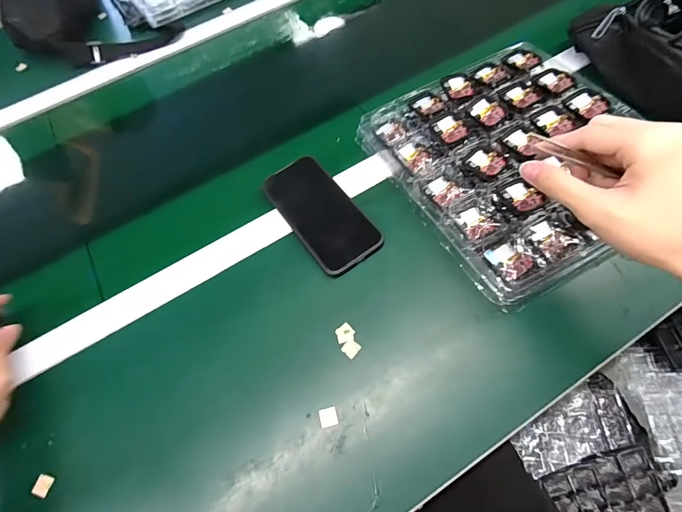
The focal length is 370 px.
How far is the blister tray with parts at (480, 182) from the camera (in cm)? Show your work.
Edges: (449, 75), (601, 260)
True size ≈ 28.1 cm
Size in the image = √((601 - 449)² + (260 - 75)²) = 239 px
Depth = focal length × true size / size in the image = 370 × 28.1 / 239 = 43.5 cm
